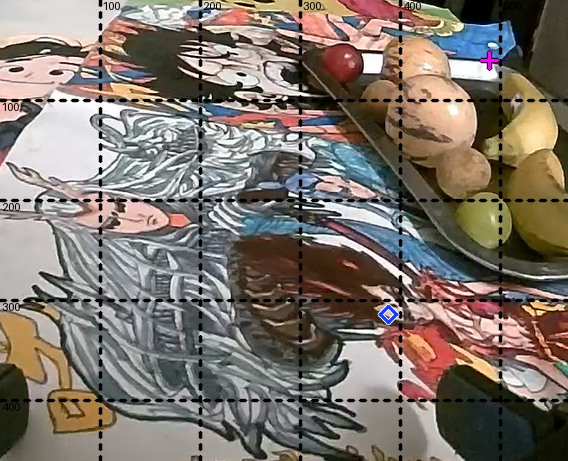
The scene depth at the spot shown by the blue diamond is 21 cm.
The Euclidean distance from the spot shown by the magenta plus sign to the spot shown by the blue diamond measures 40 cm.
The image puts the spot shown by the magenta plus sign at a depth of 54 cm.
